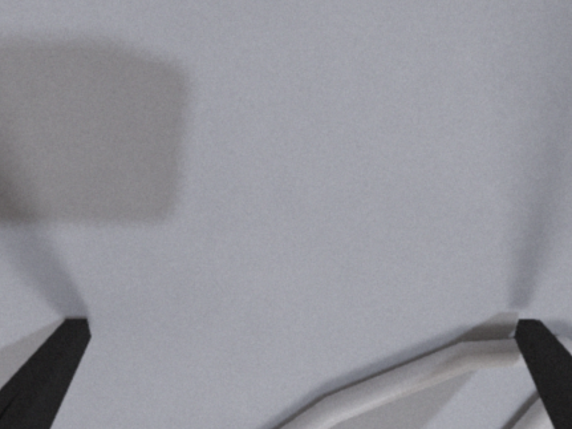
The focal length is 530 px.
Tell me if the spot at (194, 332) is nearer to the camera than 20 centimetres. yes
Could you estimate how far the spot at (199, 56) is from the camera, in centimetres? about 8.0 centimetres
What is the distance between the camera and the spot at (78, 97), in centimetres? about 8.3 centimetres
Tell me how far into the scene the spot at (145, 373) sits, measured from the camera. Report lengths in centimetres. about 10.9 centimetres
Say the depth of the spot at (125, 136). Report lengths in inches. about 3.4 inches
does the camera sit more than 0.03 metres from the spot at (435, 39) yes
